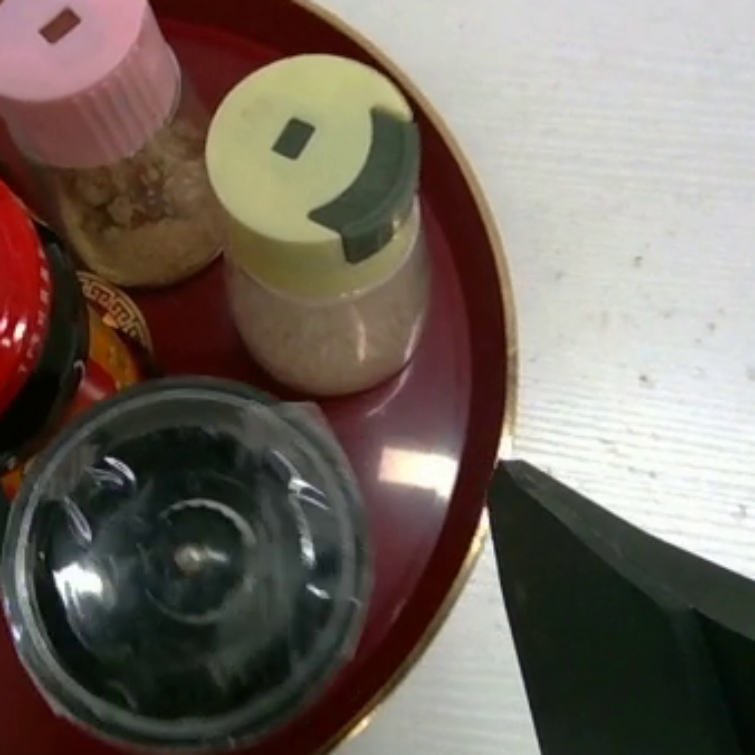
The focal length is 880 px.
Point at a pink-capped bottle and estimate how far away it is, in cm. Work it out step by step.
Location: (63, 45)
Opposite edges: (22, 151), (183, 72)
Size in pixels = sqrt((183 - 22)^2 + (151 - 72)^2) = 179 px
True size ≈ 4.6 cm
Depth = focal length * true size / size in pixels = 880 * 4.6 / 179 = 22.6 cm
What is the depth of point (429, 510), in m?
0.272
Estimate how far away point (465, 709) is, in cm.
26.1
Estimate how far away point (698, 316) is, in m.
0.285
